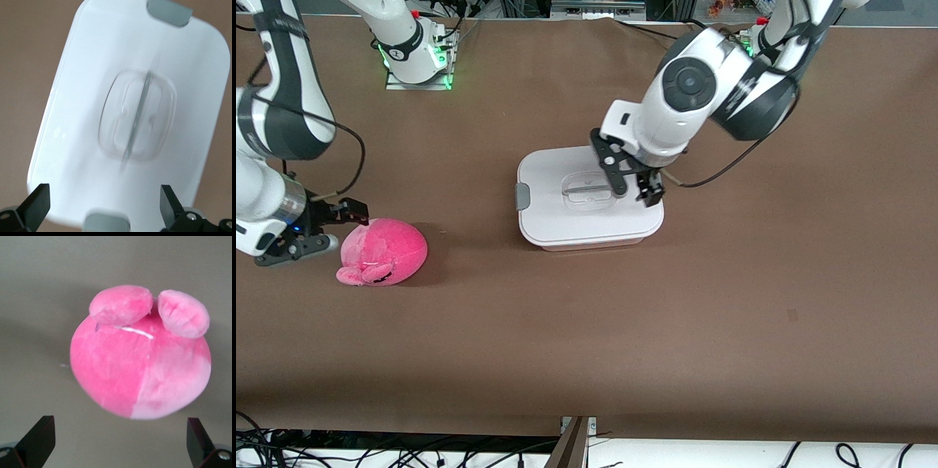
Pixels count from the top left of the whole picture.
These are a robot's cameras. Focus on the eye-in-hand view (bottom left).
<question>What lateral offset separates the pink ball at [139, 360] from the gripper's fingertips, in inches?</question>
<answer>I'd say 0.5 in right.</answer>
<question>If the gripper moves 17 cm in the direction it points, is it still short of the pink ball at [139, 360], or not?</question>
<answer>No</answer>
